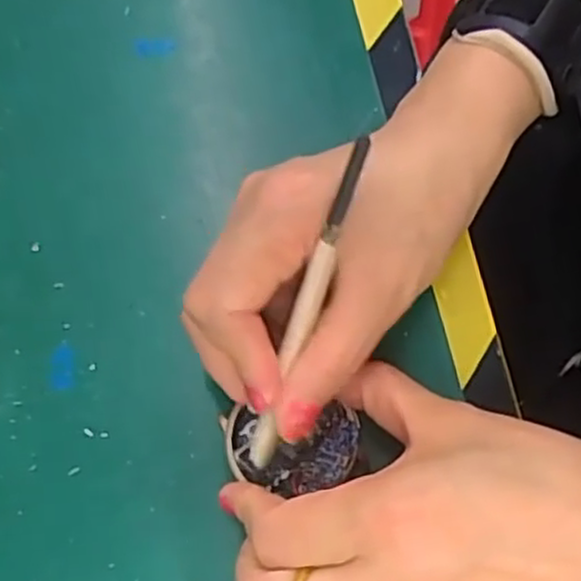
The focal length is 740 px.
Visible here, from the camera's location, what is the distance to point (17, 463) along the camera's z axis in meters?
0.26

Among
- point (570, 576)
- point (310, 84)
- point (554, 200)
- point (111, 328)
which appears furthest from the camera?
point (554, 200)

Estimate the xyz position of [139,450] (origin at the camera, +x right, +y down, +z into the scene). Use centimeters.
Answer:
(-5.2, 5.5, 25.8)

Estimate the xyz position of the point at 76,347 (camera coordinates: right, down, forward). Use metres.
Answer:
(-0.078, 0.021, 0.272)

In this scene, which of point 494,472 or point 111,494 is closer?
point 494,472

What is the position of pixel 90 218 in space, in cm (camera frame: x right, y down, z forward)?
(-7.7, -2.8, 29.1)

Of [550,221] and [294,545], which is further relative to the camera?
[550,221]

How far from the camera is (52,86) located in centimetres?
31.7

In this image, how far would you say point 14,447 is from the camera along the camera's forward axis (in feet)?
0.85

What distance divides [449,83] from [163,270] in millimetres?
124

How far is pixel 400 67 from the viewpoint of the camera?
0.32m

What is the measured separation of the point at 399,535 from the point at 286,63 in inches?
7.97

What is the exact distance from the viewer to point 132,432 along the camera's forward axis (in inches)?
10.26

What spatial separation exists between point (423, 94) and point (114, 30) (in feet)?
0.47

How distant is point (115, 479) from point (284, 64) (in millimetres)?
179

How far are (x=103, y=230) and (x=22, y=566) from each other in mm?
123

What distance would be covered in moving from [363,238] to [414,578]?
0.318 ft

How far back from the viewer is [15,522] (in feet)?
0.82

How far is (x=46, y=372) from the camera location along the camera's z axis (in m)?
0.27

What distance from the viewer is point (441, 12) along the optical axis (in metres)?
1.08

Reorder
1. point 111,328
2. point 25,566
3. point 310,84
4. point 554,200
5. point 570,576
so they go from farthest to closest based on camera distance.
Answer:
point 554,200, point 310,84, point 111,328, point 25,566, point 570,576

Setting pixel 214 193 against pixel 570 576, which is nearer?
pixel 570 576

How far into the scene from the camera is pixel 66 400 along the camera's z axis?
10.44 inches
